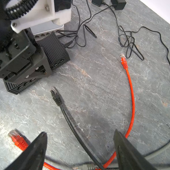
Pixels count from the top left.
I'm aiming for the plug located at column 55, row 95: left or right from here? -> Going by the photo, left.
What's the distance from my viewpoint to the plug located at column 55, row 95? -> Roughly 22.1 cm.
